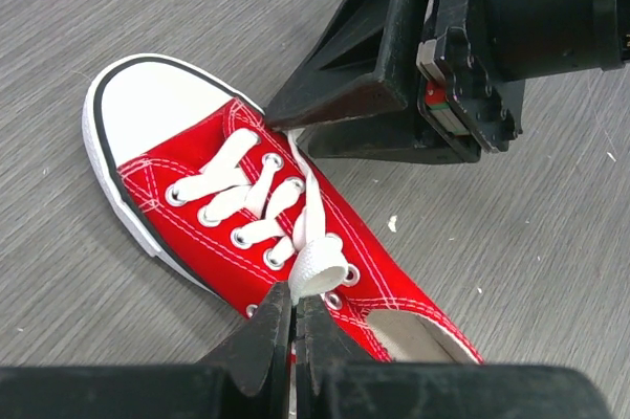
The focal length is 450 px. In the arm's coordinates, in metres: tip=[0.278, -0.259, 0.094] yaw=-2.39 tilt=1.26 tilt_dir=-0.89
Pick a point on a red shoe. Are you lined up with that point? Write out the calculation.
Red shoe: at (230, 208)
Where the gripper would land if it went straight down: (259, 334)
Error right in the image ≈ -0.020 m
Error up in the image ≈ 0.043 m
Image right, in the arm's axes = (cos(yaw), sin(yaw)) = (cos(-2.39), sin(-2.39)) = (-0.731, -0.683)
Image up, in the arm's axes = (-sin(yaw), cos(yaw)) = (0.683, -0.731)
Move = error right * image right + error up * image up = -0.020 * (-0.731, -0.683) + 0.043 * (0.683, -0.731) = (0.044, -0.018) m
Goal = tip + move = (0.278, -0.259) + (0.044, -0.018) = (0.322, -0.277) m
Length of the move = sqrt(0.044^2 + (-0.018)^2) = 0.048 m
Lined up (within 0.02 m)? 0.048 >= 0.02, so no
